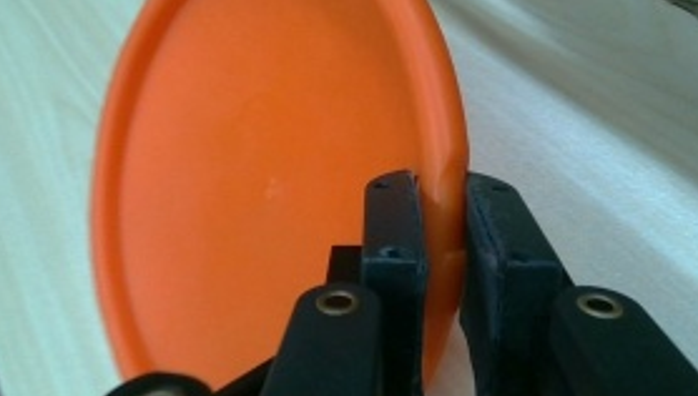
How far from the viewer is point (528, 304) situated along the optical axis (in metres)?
0.072

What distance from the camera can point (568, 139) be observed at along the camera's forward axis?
0.153m

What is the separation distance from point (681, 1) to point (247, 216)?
0.143 metres

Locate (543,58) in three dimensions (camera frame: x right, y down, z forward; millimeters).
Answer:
(61, -43, 164)

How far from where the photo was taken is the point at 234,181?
173 millimetres

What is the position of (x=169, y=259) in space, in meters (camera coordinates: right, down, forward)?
(-0.056, 0.019, 0.177)

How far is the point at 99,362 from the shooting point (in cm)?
19.0

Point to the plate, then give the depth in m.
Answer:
(252, 186), 0.170 m

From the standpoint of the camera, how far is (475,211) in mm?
87

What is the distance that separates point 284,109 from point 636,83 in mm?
103

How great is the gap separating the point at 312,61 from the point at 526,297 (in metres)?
0.108

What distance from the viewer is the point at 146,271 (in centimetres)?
18.0

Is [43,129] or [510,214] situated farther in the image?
[43,129]

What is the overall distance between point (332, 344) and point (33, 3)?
0.949 feet

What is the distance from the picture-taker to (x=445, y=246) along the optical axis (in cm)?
9.1

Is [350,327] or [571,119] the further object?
[571,119]

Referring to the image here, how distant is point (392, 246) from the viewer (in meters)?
0.077

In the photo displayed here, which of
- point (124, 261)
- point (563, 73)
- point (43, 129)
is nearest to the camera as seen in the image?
point (563, 73)
